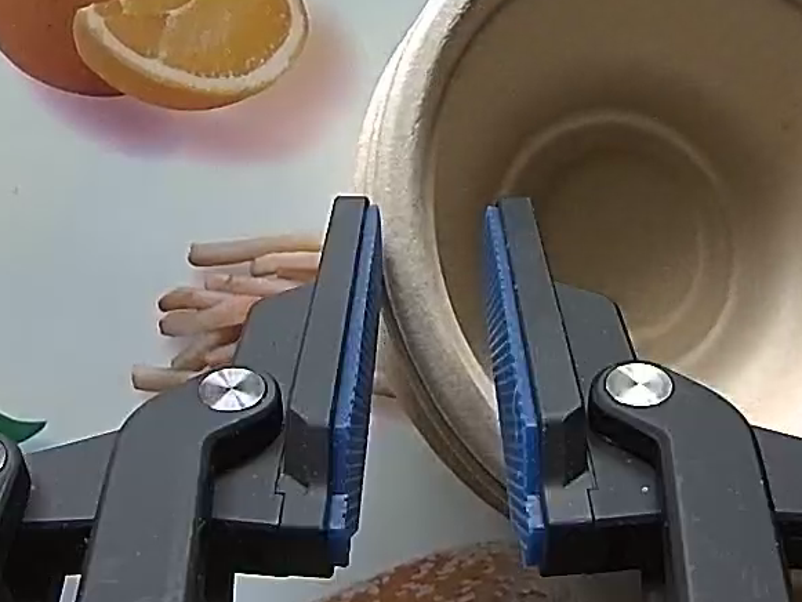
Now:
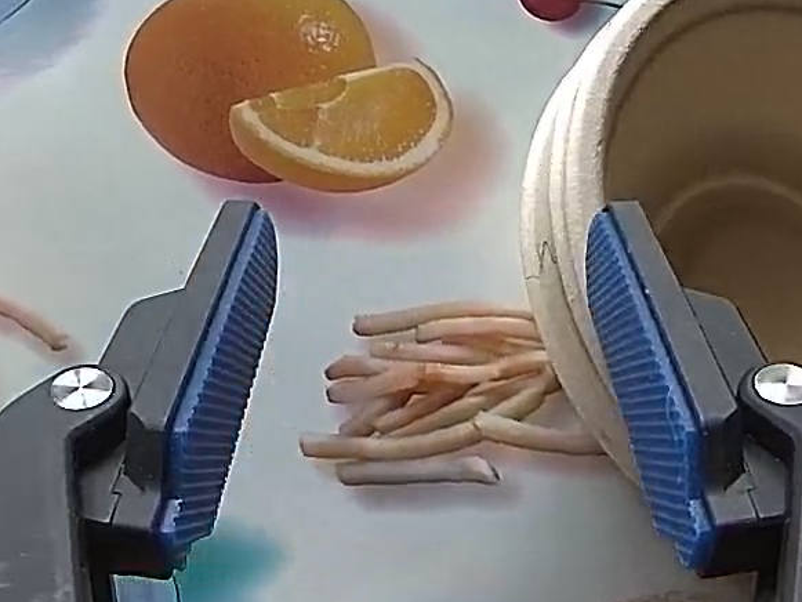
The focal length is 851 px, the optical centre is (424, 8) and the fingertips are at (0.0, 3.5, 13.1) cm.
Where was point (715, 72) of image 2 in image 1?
[595, 6]
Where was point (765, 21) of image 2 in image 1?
out of view
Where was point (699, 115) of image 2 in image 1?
[574, 48]
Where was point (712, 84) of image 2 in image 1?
[591, 18]
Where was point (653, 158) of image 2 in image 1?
[520, 90]
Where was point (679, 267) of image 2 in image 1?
[549, 241]
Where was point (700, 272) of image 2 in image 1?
[561, 212]
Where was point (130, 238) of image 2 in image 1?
out of view
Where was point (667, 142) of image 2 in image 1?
[536, 74]
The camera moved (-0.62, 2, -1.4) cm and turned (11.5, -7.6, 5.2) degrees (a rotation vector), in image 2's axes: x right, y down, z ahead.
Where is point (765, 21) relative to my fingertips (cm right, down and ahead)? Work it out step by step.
Same point in image 1: out of view, so can't triangulate
Depth ≈ 18.4 cm
Right of the camera ≈ 7.8 cm
Down from the camera ≈ 0.3 cm
Offset = (right, down, depth) - fingertips = (7.8, 0.3, 18.4) - (0.0, 3.5, 13.1) = (7.8, -3.2, 5.3) cm
If I closed now, would that point be between the fingertips? no
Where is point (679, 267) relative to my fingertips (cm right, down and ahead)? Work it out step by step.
Same point in image 1: (549, 241)
Lens distortion: too large to triangulate
Depth ≈ 18.4 cm
Right of the camera ≈ 5.9 cm
Down from the camera ≈ 6.0 cm
Offset = (right, down, depth) - fingertips = (5.9, 6.0, 18.4) - (0.0, 3.5, 13.1) = (5.9, 2.5, 5.3) cm
If I closed now, would that point be between the fingertips? no
